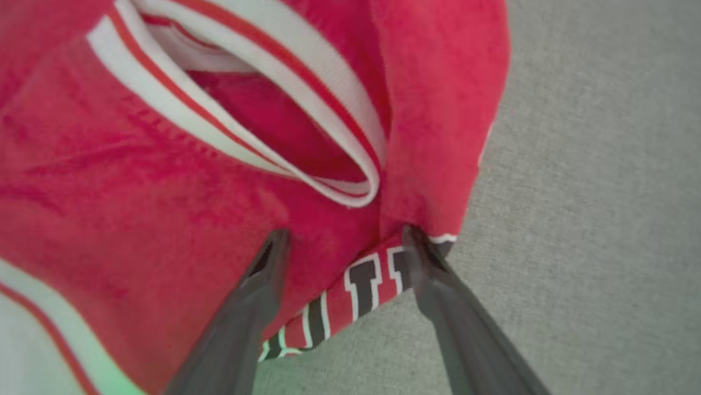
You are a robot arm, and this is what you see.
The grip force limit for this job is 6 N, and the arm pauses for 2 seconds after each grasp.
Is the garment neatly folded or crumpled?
The garment is crumpled, with loose folds.
What distance is the crumpled red shirt at x=124, y=193 from the camera at (cm)? Just the number.
10.7
In terms of distance to the camera, which is greater: the spot at pixel x=549, y=37 or the spot at pixel x=223, y=165?
spot at pixel x=549, y=37
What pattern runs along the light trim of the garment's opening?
The light trim has a red stripe running along it.
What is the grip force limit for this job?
The grip force limit is 6 N.
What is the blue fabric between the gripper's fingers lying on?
The fabric is red, on a grey surface.
